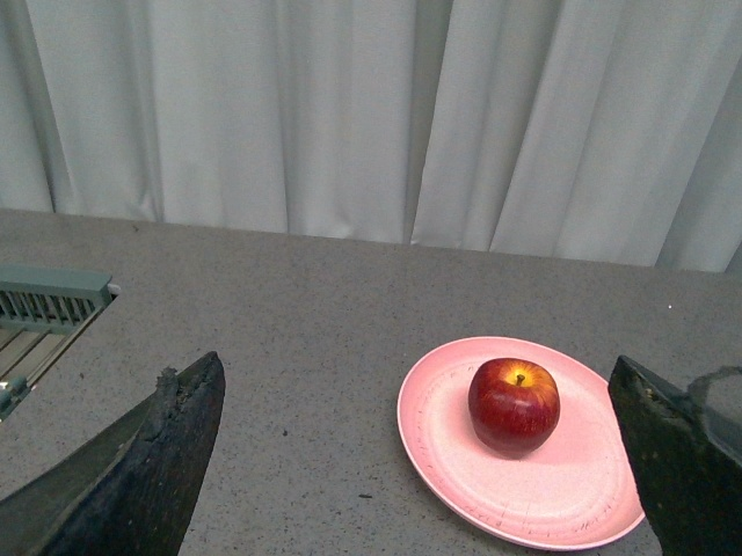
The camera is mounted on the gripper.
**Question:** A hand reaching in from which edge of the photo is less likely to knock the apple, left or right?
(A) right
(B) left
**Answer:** B

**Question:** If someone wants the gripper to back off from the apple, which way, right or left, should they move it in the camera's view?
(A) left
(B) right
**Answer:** A

